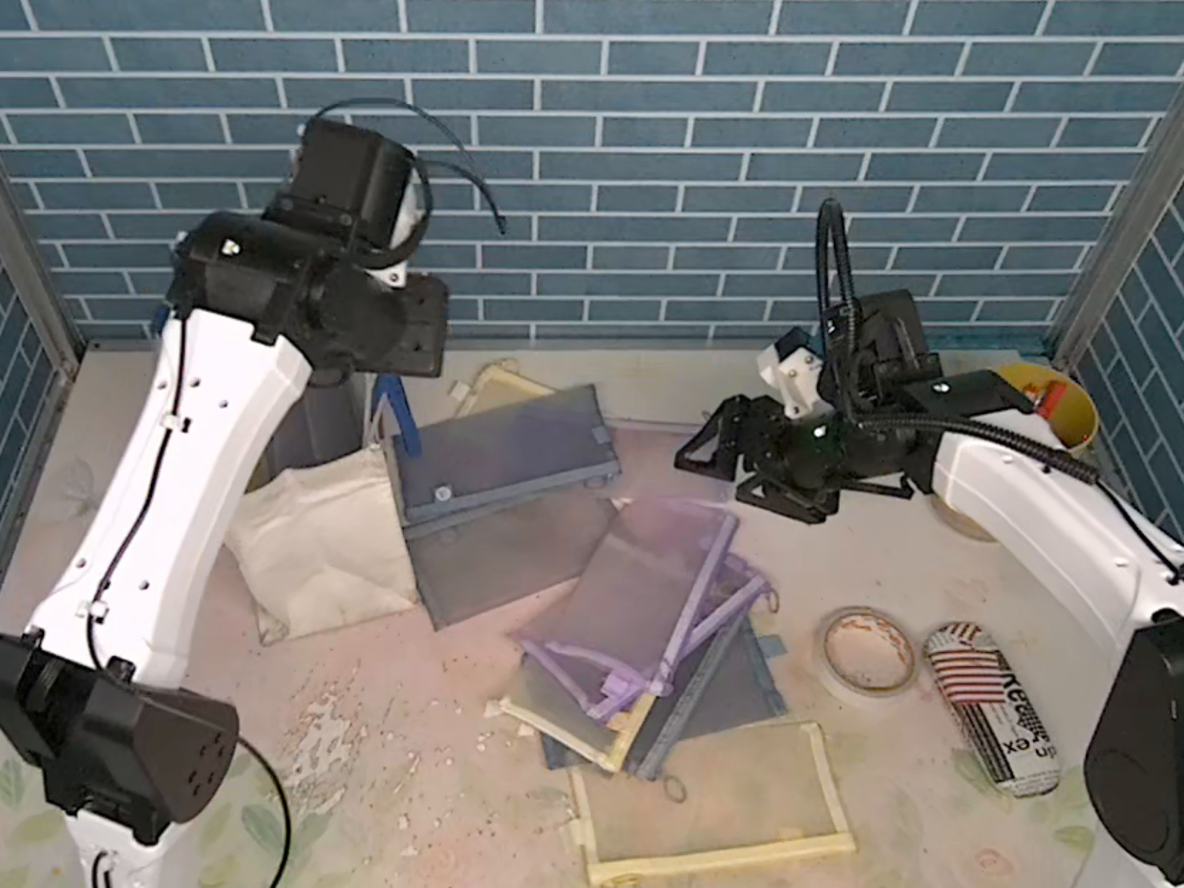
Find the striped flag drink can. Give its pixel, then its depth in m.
(979, 685), 0.927 m
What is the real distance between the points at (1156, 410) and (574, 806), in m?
0.749
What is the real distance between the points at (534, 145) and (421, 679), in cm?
53.9
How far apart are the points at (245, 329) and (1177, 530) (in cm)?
99.4
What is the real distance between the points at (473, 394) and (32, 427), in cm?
51.4
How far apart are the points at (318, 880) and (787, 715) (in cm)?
42.9
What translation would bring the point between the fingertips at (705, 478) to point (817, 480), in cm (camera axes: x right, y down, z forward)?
6.7, -0.3, -10.7
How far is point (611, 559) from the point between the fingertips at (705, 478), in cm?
16.8
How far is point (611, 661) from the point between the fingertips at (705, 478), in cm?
18.7
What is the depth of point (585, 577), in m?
1.002
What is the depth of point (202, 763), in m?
0.535
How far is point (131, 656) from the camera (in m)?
0.475
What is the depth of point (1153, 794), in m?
0.499
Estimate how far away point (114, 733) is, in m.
0.464
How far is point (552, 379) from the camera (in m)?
1.185
